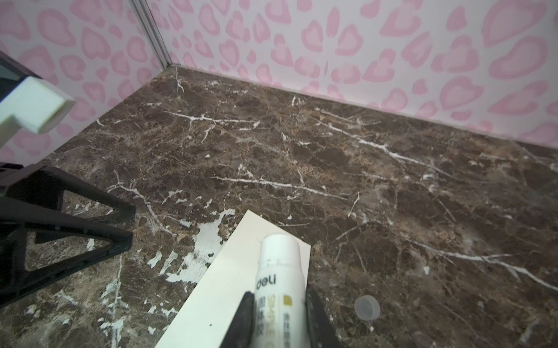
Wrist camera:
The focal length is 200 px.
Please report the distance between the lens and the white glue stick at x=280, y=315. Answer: 7.6 centimetres
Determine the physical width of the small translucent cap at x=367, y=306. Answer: 3.4 centimetres
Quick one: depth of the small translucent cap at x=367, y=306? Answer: 26.7 centimetres
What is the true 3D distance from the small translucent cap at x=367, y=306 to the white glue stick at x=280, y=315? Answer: 25.4 centimetres
